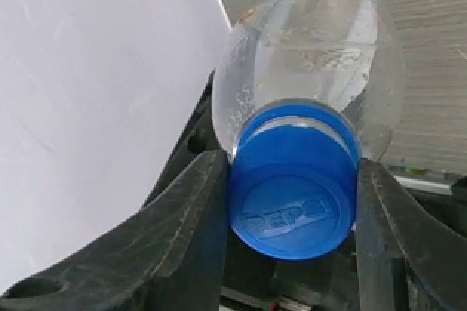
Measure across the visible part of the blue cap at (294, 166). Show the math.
Real span ≈ 3.7 cm
Edge pixels: (287, 258), (299, 103)
Span in pixels = √((299 − 287)² + (258 − 103)²) = 155 px
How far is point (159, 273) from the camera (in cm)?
8.3
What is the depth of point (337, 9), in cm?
19.5
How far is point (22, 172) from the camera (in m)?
0.661
